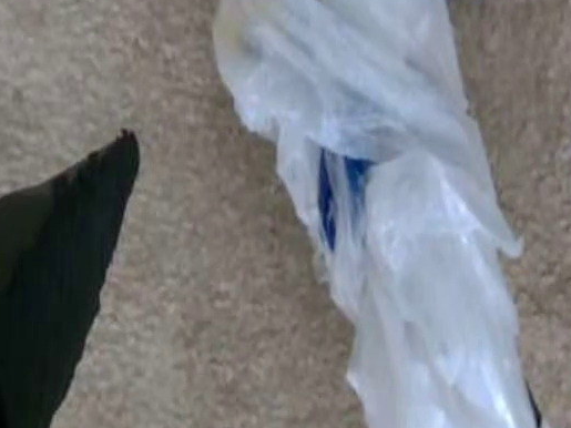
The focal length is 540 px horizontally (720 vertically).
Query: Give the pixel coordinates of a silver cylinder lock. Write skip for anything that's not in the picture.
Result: skip
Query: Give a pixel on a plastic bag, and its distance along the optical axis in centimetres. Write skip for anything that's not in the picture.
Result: (362, 120), 12.3 centimetres
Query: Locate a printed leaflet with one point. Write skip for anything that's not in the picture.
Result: skip
